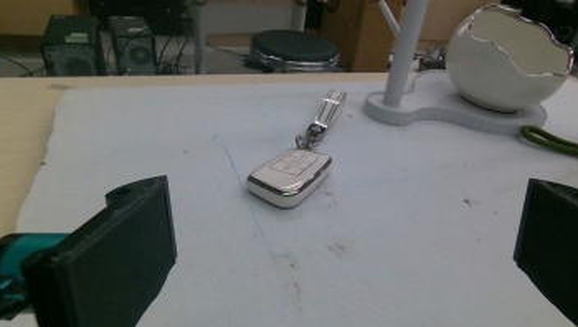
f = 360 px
Question: which of point [27, 61] and point [445, 172] does the camera see from farther away
Answer: point [27, 61]

Question: Estimate the distance that separates point [507, 284] and point [18, 199]. (in centimeters)
Answer: 33.2

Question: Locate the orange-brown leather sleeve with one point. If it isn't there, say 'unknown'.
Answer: unknown

Question: For this image, is the car key fob less than 60 cm away from the camera? If it isn't there, say 'unknown'.
Answer: yes

